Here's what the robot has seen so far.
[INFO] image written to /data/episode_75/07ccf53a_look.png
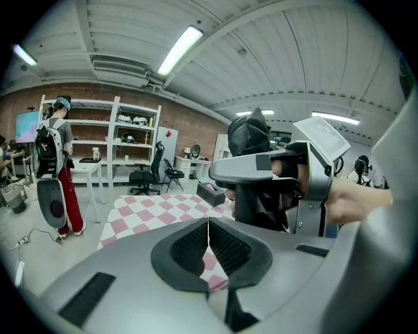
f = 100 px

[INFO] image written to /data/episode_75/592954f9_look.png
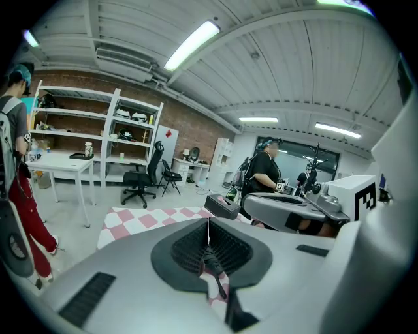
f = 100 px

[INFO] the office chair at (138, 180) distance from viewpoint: 4.7 feet
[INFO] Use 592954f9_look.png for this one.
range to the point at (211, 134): 13.3 feet
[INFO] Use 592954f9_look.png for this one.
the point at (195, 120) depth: 11.1 feet
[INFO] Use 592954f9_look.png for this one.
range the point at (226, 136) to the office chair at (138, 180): 13.9 feet
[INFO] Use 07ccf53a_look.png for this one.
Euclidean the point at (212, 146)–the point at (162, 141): 7.9 feet
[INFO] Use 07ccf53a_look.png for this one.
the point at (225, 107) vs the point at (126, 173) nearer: the point at (126, 173)
